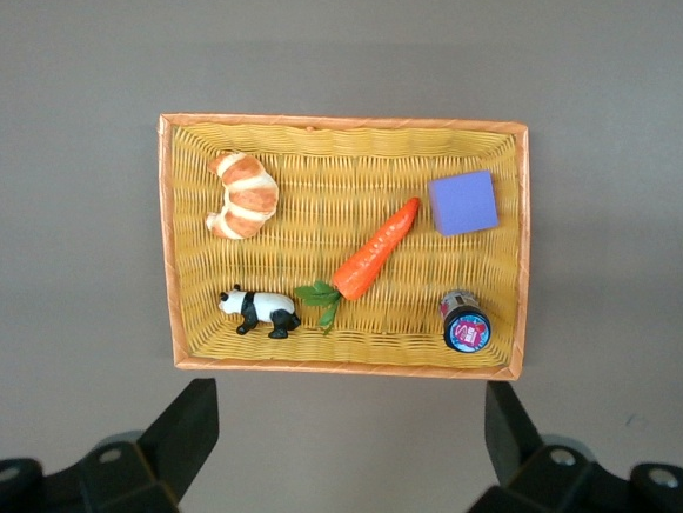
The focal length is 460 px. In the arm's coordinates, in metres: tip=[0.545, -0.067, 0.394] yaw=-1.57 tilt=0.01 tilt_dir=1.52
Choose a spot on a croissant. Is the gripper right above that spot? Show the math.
Croissant: pixel (252, 192)
Where the gripper would land: (375, 263)
Gap right in the image ≈ -0.133 m
Gap up in the image ≈ 0.082 m
Image right, in the arm's axes = (cos(yaw), sin(yaw)) = (cos(-1.57), sin(-1.57)) = (0.001, -1.000)
Image up, in the arm's axes = (-sin(yaw), cos(yaw)) = (1.000, 0.001)
Move = gap right · image right + gap up · image up = -0.133 · (0.001, -1.000) + 0.082 · (1.000, 0.001) = (0.082, 0.133) m
Goal = tip + move = (0.545, -0.067) + (0.082, 0.133) = (0.627, 0.066) m
Distance to move = √(0.082² + 0.133²) = 0.156 m
Lined up (within 0.02 m)? 0.156 ≥ 0.02, so no
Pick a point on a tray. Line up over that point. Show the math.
Tray: pixel (346, 172)
Where the gripper would land: (375, 263)
Gap right in the image ≈ -0.034 m
Gap up in the image ≈ 0.104 m
Image right, in the arm's axes = (cos(yaw), sin(yaw)) = (cos(-1.57), sin(-1.57)) = (0.001, -1.000)
Image up, in the arm's axes = (-sin(yaw), cos(yaw)) = (1.000, 0.001)
Move = gap right · image right + gap up · image up = -0.034 · (0.001, -1.000) + 0.104 · (1.000, 0.001) = (0.104, 0.034) m
Goal = tip + move = (0.545, -0.067) + (0.104, 0.034) = (0.649, -0.033) m
Distance to move = √(0.104² + 0.034²) = 0.109 m
Lined up before moving (within 0.02 m)? 0.109 ≥ 0.02, so no
